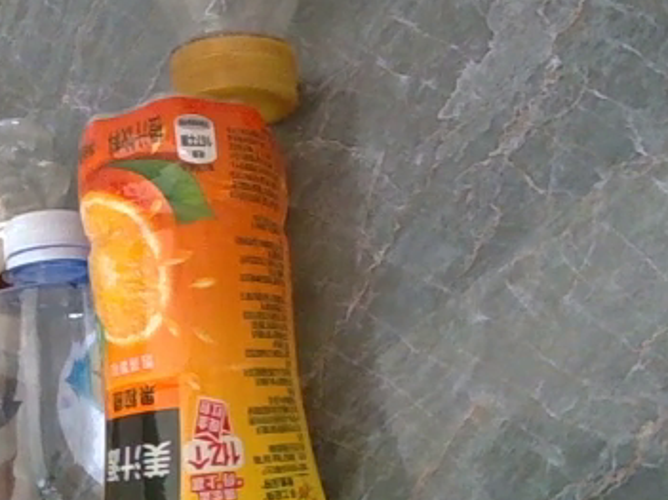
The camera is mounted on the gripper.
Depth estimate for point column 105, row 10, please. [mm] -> 305
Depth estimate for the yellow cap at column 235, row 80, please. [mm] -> 219
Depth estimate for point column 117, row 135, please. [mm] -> 206
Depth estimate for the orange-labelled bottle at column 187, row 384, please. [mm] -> 189
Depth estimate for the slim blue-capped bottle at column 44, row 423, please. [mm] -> 222
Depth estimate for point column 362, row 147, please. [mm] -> 241
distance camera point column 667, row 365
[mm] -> 193
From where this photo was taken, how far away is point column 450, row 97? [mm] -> 230
